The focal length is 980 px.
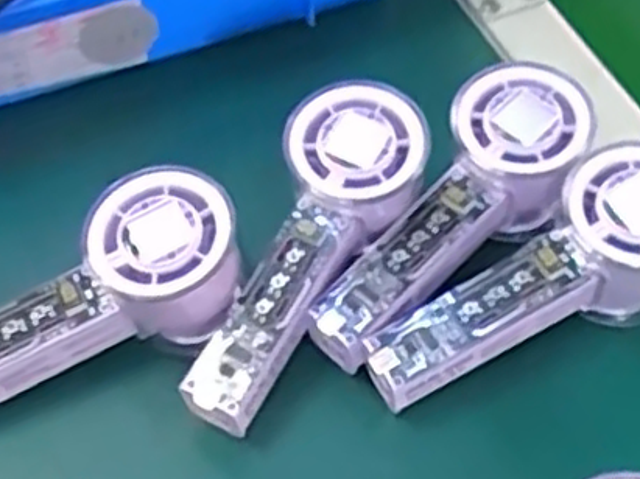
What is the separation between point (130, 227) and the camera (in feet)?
1.239

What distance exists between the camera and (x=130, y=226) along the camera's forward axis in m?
0.378

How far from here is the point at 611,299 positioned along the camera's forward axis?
0.393m

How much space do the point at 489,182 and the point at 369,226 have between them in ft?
0.175

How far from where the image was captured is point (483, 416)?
1.311 feet

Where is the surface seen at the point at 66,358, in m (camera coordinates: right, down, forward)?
(-0.099, 0.046, 0.384)

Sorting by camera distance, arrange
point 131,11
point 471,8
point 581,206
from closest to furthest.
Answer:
1. point 581,206
2. point 131,11
3. point 471,8

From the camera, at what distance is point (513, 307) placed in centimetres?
37.7

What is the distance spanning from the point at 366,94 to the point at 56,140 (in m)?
0.167

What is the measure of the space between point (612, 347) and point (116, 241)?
0.672 ft

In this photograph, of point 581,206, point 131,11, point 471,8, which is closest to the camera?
point 581,206

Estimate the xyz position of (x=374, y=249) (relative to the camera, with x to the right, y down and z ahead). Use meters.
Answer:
(0.022, 0.004, 0.399)

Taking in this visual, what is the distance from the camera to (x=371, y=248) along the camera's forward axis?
0.401 meters

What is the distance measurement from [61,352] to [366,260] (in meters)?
0.125

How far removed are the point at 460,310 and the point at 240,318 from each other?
8.5 cm

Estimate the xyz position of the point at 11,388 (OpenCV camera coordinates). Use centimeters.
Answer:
(-11.9, 5.7, 38.2)

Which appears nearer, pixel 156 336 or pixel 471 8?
pixel 156 336

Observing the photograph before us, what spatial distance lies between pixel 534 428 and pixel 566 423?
13mm

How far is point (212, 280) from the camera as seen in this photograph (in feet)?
1.236

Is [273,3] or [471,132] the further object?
[273,3]

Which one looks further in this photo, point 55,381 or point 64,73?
point 64,73

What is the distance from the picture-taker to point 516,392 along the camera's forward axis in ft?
1.314

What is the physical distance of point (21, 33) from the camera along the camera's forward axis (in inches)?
17.00
